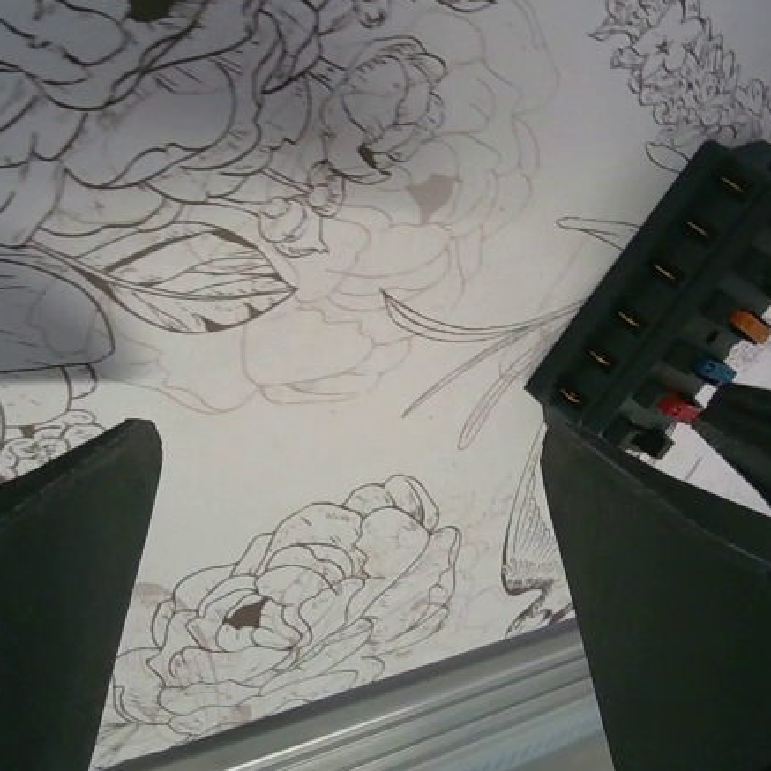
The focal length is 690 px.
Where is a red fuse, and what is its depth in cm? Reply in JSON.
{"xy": [676, 406], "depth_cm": 21.3}
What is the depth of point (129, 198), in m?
0.137
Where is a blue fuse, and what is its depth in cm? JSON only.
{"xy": [718, 374], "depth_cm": 20.9}
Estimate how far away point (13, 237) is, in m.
0.132
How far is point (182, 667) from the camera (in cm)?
23.6
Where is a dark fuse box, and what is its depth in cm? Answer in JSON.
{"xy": [718, 253], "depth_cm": 20.0}
